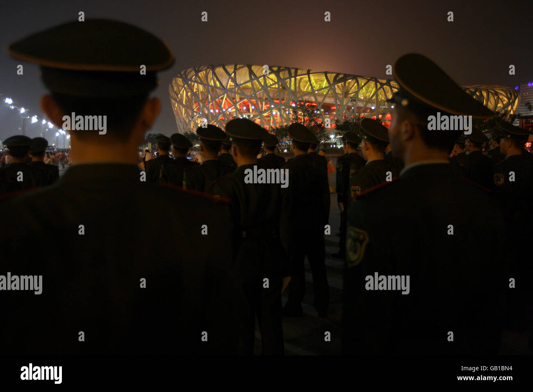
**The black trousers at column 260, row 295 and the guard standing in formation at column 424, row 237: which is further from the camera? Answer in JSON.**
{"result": "black trousers"}

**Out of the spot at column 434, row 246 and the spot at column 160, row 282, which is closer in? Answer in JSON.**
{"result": "spot at column 160, row 282"}

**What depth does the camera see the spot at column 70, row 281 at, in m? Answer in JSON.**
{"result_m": 1.22}

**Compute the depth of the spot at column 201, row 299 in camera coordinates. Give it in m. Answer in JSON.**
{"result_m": 1.30}

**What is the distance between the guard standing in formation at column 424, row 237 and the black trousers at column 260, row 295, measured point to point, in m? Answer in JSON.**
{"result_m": 1.54}

